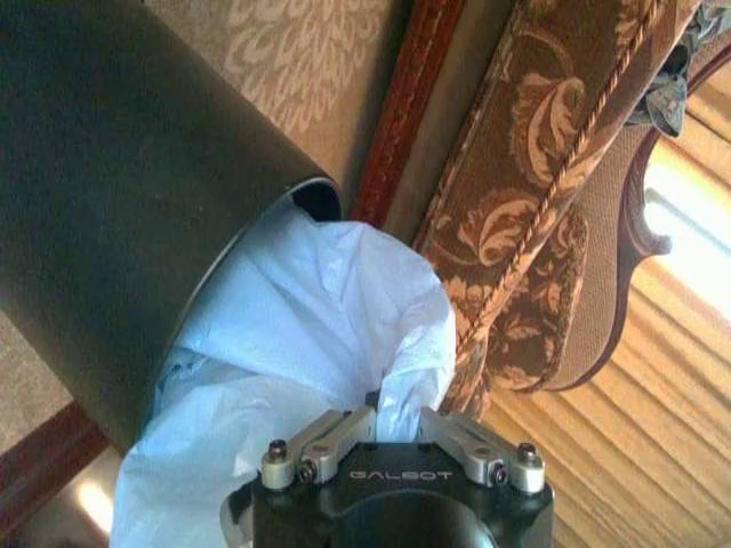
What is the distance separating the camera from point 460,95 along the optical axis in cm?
69.1

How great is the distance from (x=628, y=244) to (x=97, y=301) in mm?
1748

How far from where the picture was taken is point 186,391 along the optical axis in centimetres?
21.5

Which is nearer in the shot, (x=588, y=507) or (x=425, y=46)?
(x=425, y=46)

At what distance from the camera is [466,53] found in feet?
2.194

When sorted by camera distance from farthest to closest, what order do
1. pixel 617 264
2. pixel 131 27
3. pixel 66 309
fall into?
1. pixel 617 264
2. pixel 131 27
3. pixel 66 309

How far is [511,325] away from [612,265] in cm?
47.6

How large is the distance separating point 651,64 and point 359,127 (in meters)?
0.565

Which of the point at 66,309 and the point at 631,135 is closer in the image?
the point at 66,309

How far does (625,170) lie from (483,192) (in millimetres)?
1030

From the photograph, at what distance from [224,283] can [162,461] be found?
77 mm

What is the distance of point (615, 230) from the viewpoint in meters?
1.468

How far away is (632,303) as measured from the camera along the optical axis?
2058 mm

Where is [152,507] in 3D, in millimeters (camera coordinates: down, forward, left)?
(82, 178, 105)

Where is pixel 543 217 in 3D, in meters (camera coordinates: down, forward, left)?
(-0.084, 0.663, -0.308)

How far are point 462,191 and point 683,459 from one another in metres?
2.475

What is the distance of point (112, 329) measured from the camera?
0.199 meters

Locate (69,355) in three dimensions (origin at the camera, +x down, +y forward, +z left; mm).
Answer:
(33, 216, 177)

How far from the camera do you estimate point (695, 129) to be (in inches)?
65.12

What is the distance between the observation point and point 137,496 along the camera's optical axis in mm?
181

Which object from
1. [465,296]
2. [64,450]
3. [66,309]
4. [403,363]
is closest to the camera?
[403,363]

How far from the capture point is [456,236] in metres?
0.721

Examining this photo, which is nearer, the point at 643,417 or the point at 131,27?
the point at 131,27
